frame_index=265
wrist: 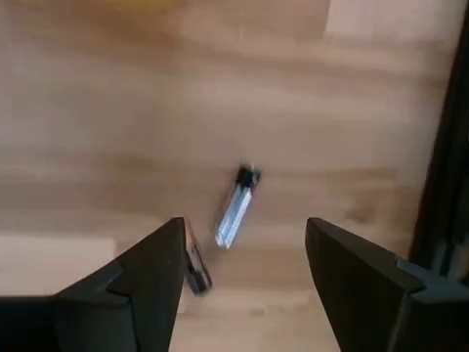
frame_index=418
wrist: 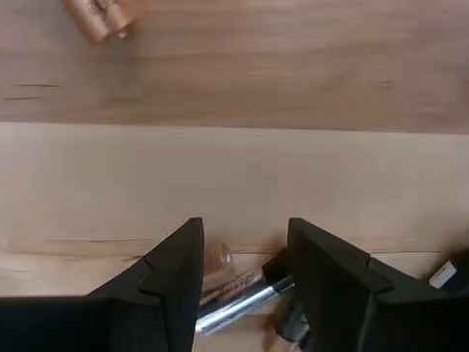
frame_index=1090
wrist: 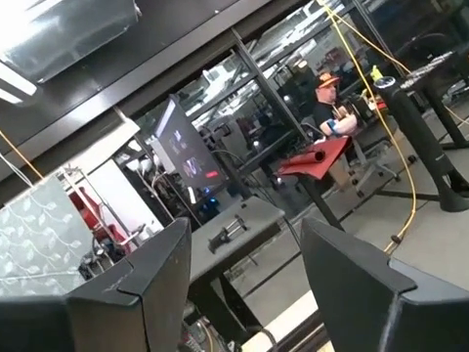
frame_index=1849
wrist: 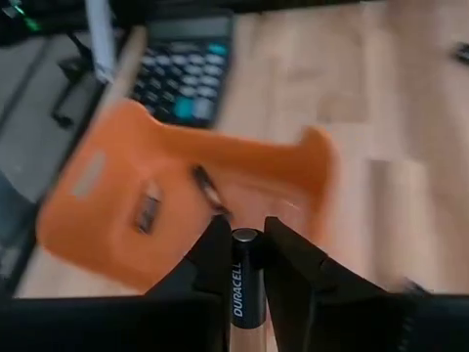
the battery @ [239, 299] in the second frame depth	12.4 centimeters
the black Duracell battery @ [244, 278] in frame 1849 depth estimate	9.4 centimeters
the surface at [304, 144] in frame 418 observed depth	10.7 centimeters
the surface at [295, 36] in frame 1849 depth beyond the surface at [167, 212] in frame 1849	8.5 centimeters
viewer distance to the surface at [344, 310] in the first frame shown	8.2 centimeters
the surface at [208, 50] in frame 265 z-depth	17.3 centimeters
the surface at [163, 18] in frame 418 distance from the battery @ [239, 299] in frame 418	10.1 centimeters
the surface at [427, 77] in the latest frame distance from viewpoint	32.0 centimeters
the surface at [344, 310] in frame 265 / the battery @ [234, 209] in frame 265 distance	12.0 centimeters
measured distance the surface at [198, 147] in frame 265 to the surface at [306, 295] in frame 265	13.0 centimeters
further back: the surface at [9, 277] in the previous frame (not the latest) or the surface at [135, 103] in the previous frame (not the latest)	the surface at [135, 103] in the previous frame (not the latest)
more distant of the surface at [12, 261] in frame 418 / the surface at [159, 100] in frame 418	the surface at [12, 261] in frame 418
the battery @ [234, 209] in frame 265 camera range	19.8 centimeters
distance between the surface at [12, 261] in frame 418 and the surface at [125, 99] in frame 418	7.8 centimeters
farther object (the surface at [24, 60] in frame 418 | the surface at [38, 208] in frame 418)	the surface at [38, 208] in frame 418
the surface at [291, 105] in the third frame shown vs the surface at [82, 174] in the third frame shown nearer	the surface at [82, 174] in the third frame shown
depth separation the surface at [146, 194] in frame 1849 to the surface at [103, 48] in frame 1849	11.3 centimeters
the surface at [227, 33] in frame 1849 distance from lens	36.7 centimeters
